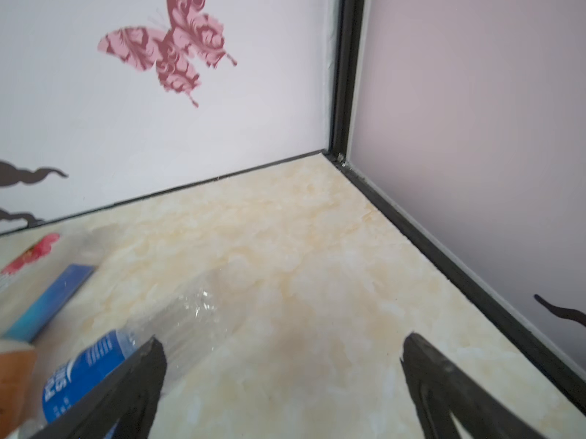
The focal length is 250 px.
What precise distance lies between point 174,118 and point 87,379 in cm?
35.8

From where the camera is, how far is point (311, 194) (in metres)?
0.394

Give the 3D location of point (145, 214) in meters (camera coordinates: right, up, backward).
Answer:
(-0.230, 0.009, -0.374)

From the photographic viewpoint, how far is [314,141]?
518mm

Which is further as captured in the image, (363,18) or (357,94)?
(357,94)

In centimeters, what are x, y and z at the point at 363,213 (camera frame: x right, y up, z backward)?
(9.9, 0.9, -35.8)

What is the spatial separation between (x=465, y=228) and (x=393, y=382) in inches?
8.29

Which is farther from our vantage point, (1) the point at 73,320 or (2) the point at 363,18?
(2) the point at 363,18

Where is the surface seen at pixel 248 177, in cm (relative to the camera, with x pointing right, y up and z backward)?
(-8.1, 7.1, -43.6)

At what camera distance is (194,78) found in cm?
38.3

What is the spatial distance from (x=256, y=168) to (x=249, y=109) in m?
0.106

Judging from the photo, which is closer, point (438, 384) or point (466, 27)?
point (438, 384)

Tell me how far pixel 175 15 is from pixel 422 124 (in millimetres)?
372

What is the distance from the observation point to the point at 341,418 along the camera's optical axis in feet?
0.651

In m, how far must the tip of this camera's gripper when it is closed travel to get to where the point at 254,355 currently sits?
0.154

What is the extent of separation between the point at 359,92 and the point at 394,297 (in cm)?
33.6

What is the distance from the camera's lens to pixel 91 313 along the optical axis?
0.857 ft

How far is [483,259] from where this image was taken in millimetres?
314

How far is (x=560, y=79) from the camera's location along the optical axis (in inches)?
8.07

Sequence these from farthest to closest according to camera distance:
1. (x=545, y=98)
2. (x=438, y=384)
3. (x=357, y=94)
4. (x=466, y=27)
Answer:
1. (x=357, y=94)
2. (x=466, y=27)
3. (x=545, y=98)
4. (x=438, y=384)

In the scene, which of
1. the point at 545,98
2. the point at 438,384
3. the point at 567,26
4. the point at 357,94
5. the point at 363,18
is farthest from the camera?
the point at 357,94

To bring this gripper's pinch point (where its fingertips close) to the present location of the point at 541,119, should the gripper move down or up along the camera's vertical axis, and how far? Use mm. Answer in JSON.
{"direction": "up", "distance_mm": 129}

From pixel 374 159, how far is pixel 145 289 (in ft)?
1.317

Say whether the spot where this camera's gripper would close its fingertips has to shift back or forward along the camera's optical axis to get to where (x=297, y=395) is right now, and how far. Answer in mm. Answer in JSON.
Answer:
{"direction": "forward", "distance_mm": 112}

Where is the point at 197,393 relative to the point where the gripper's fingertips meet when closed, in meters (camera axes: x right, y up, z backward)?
(-0.076, -0.090, -0.114)

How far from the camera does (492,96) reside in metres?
0.252

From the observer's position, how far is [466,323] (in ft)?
0.804
